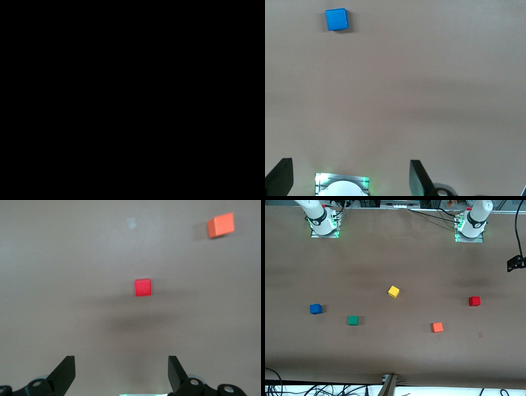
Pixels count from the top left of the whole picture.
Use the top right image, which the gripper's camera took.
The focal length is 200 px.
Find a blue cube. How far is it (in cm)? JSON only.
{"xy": [337, 20], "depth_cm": 51.0}
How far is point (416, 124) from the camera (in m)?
0.65
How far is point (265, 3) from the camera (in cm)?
53.8
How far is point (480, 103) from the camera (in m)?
0.63
